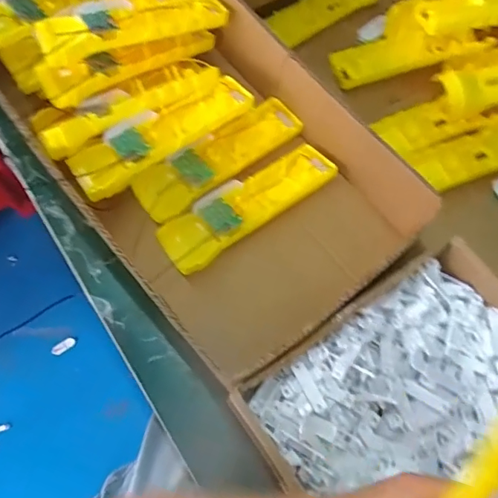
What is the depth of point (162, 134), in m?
0.417
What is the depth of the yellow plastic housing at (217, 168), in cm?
44.7
